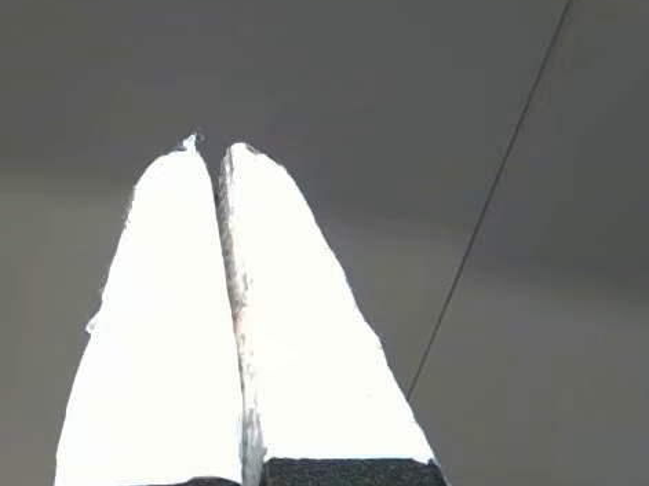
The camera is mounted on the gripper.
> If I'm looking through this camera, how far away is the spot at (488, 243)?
~14.0 inches
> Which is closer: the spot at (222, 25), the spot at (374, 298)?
the spot at (222, 25)
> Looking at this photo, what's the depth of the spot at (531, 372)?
~16.4 inches
